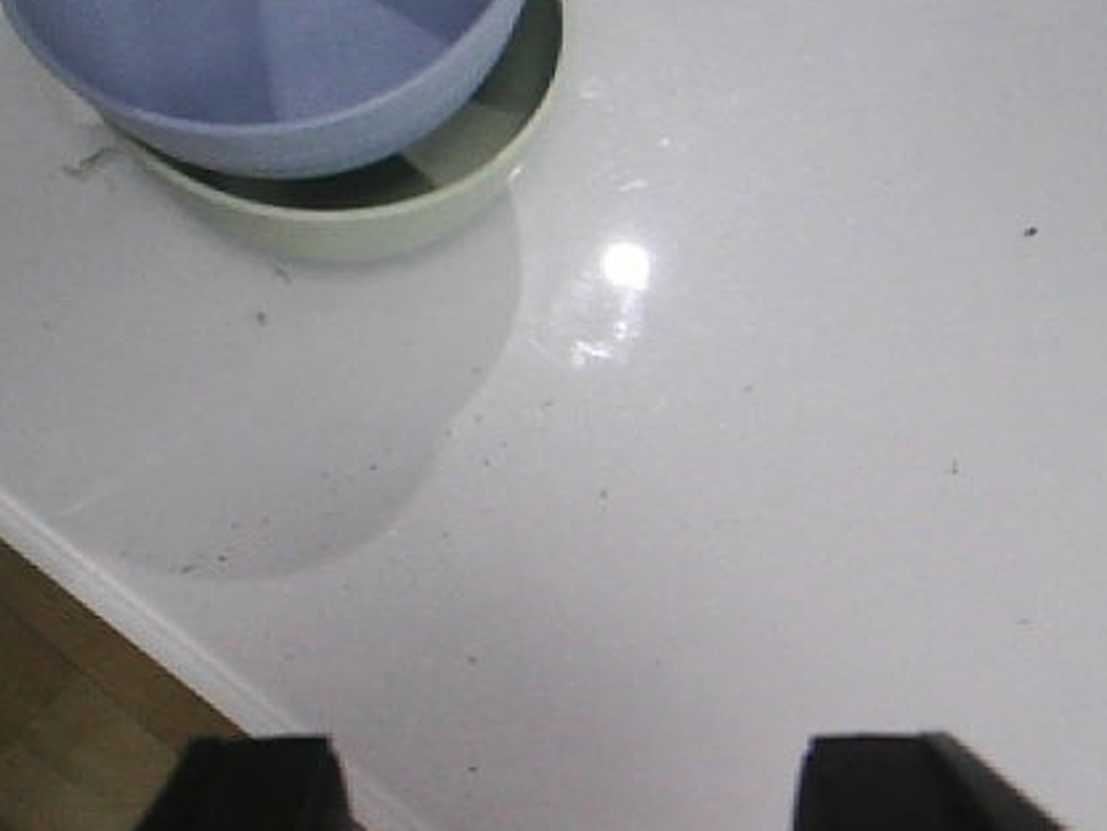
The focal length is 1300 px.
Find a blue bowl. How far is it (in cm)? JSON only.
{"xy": [258, 9], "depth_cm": 39.5}
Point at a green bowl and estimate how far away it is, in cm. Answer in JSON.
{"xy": [367, 216], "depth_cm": 33.7}
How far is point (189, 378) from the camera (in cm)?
37.6
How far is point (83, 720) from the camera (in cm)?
105.9
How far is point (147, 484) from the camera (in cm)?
36.3
